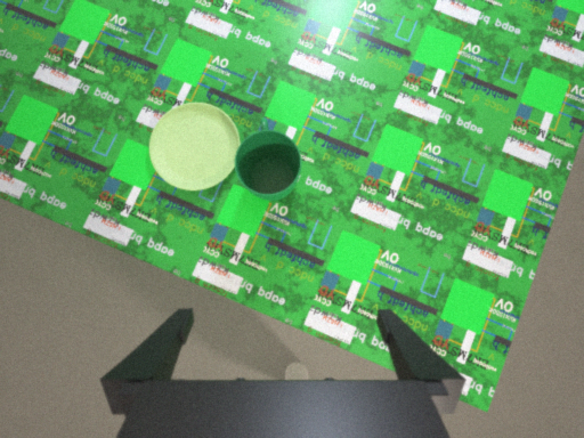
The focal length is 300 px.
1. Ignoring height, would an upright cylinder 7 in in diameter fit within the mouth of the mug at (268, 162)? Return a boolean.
False
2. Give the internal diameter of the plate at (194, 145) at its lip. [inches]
6
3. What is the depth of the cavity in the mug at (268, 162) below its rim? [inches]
4
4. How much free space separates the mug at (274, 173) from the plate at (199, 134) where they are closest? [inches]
1
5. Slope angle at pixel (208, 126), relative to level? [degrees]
0
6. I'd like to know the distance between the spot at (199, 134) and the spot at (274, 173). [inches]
6
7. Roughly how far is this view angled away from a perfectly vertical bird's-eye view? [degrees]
6
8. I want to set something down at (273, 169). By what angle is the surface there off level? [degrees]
0
